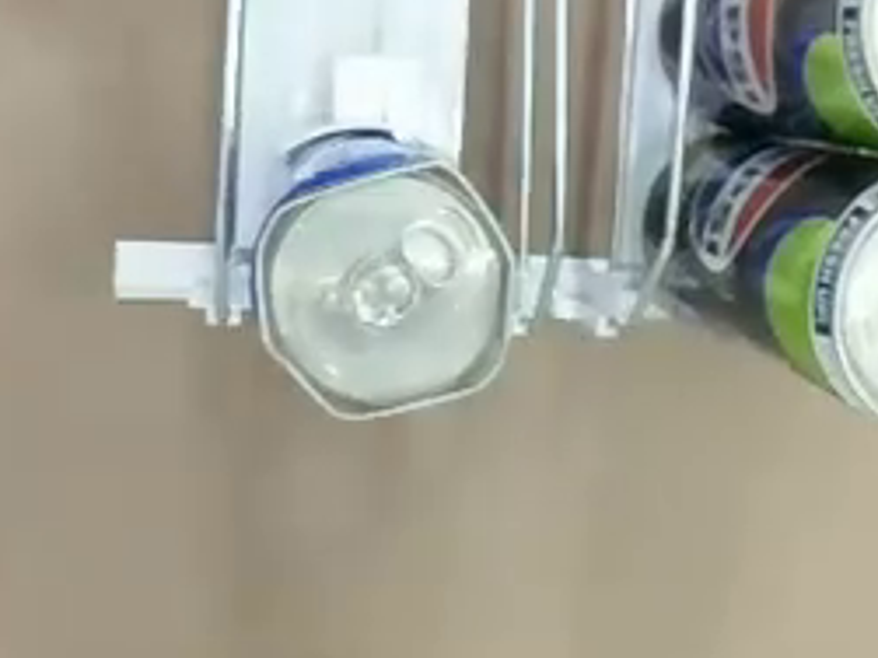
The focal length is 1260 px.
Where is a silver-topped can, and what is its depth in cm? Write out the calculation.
Position in the image: (383, 257)
Edge pixels: (257, 274), (512, 274)
Apparent span = 512 - 257 = 255 px
Actual span: about 4.9 cm
Distance = focal length * actual span / apparent span = 1260 * 4.9 / 255 = 24.2 cm
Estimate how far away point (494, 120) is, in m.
0.366
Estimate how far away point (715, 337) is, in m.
0.396
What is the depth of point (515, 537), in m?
0.410
